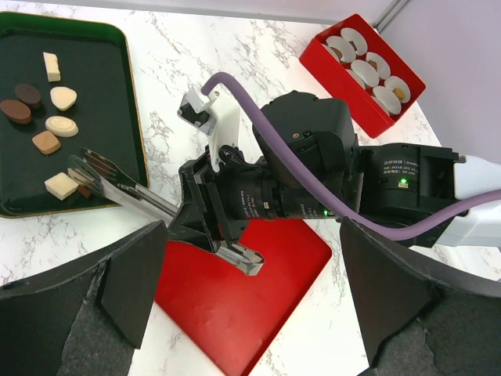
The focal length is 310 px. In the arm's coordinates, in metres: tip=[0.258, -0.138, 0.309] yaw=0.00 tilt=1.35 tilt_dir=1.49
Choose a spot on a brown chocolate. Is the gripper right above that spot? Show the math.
Brown chocolate: pixel (18, 113)
Going straight down, the gripper lands at: (172, 297)
Error right in the picture ≈ -0.224 m
Error up in the picture ≈ 0.213 m
Picture right, in the arm's axes = (cos(yaw), sin(yaw)) = (cos(0.00), sin(0.00)) = (1.000, 0.000)
Picture up, in the arm's axes = (-sin(yaw), cos(yaw)) = (0.000, 1.000)
Move = error right × picture right + error up × picture up = -0.224 × (1.000, 0.000) + 0.213 × (0.000, 1.000) = (-0.224, 0.213) m
New position = tip + move = (0.258, -0.138) + (-0.224, 0.213) = (0.034, 0.075) m
Length of the move = √((-0.224)² + 0.213²) = 0.309 m
Lined up (within 0.02 m)? 0.309 ≥ 0.02, so no
